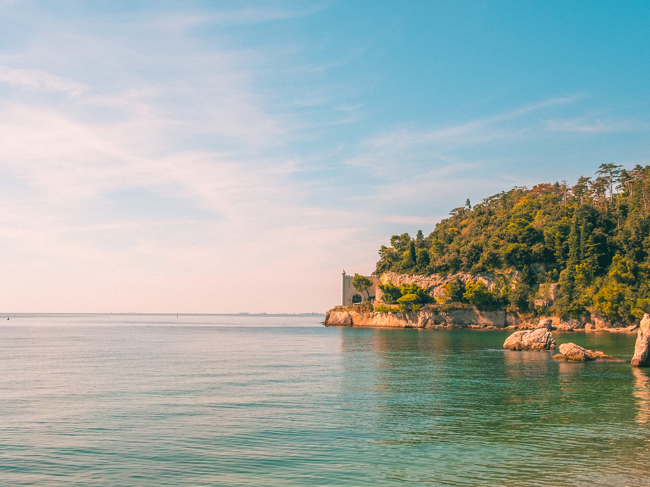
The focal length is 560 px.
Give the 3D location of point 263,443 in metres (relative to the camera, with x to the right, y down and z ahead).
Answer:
(-2.69, 9.08, 25.16)

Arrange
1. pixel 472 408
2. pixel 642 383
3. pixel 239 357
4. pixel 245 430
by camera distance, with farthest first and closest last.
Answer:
pixel 239 357
pixel 642 383
pixel 472 408
pixel 245 430

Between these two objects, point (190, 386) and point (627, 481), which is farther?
point (190, 386)

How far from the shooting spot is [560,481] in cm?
1767

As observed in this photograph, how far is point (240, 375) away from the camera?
55063 millimetres

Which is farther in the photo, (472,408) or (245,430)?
(472,408)

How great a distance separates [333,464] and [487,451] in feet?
21.7

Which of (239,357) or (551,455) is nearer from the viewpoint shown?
(551,455)

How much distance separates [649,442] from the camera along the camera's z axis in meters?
22.5

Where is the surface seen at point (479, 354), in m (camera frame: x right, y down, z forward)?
(21.53, 15.57, 74.60)

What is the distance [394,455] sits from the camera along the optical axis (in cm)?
2253

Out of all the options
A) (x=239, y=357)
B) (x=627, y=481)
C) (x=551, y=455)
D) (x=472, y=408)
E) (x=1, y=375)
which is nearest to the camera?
(x=627, y=481)

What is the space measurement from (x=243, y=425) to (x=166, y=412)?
22.2 feet

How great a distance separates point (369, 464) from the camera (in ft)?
69.3

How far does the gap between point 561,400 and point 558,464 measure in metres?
17.3

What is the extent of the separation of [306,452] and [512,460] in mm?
8575

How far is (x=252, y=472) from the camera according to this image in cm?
2049

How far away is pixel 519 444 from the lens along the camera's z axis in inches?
927

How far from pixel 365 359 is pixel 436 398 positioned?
33.8 m

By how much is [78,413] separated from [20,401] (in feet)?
25.1

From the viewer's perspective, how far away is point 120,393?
4303cm

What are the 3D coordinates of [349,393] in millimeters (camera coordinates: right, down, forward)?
(1908, 11403, 41571)

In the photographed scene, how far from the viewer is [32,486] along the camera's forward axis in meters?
19.7
